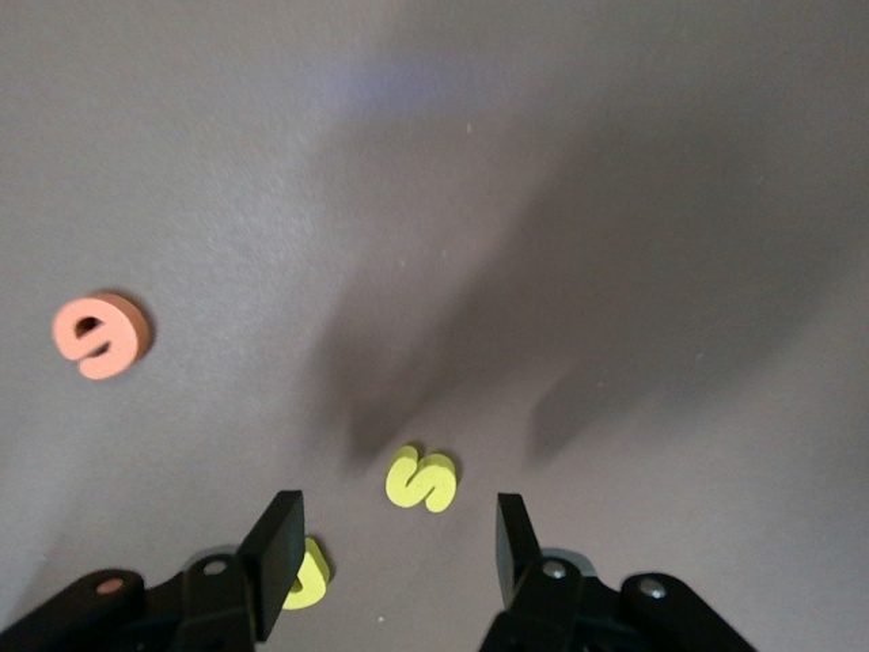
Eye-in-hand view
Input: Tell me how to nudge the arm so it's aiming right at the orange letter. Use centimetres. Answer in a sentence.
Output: Correction is 9.5 cm left and 5.8 cm up.
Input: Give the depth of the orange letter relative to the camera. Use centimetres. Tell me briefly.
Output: 16.4 cm, roughly.
